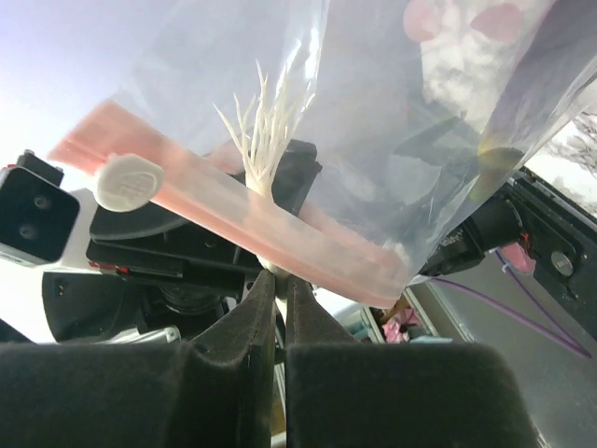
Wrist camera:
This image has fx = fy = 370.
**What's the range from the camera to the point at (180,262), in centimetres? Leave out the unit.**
20.2

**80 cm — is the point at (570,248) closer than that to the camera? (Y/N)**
Y

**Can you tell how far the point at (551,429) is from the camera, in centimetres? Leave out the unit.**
59.0

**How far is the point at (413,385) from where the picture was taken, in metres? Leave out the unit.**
0.031

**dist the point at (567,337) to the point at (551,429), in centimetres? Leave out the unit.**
23.8

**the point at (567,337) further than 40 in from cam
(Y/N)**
N

